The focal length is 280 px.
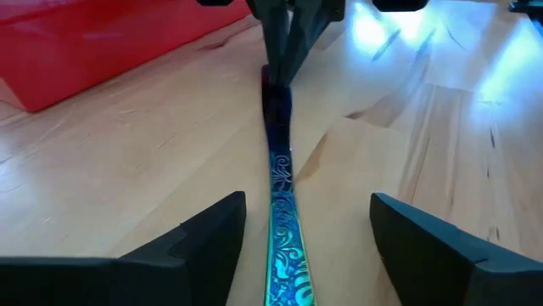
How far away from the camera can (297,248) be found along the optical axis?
0.304 feet

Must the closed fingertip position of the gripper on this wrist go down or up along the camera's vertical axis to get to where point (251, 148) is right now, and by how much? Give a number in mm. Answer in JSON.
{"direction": "up", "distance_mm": 23}

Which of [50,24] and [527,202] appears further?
[50,24]

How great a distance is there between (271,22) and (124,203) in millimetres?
128

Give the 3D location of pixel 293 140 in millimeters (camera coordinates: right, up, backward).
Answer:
(10, 8, -141)

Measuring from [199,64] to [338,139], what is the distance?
0.431 ft

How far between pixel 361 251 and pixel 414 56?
18.2 cm

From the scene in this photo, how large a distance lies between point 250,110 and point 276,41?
0.045m

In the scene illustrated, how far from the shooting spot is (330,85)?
0.181 metres

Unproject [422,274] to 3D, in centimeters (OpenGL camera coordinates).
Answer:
(3.5, -2.8, -6.4)

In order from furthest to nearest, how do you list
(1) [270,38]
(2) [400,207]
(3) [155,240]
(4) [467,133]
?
(1) [270,38], (4) [467,133], (2) [400,207], (3) [155,240]

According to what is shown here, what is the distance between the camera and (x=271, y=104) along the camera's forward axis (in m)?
0.162

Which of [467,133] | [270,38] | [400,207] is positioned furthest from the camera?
[270,38]

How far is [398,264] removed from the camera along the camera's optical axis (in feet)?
0.242

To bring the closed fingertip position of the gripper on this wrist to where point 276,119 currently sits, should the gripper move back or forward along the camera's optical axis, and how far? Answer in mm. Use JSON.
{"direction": "forward", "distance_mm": 40}

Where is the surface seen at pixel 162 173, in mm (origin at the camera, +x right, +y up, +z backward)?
(-53, -9, -130)

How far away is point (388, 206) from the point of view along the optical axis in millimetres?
86

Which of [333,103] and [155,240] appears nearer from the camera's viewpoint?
[155,240]

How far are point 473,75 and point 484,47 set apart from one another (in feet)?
0.207

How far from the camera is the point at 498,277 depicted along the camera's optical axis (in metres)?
0.047

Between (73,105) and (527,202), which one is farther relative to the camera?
(73,105)

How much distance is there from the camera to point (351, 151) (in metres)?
0.135

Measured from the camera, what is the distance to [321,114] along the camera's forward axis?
0.157 metres

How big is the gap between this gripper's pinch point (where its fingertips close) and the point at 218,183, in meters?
0.037

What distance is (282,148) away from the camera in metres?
0.131

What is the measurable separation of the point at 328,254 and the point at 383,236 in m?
0.022

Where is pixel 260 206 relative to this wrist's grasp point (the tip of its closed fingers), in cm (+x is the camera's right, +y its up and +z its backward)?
(-1.6, -0.1, -0.1)
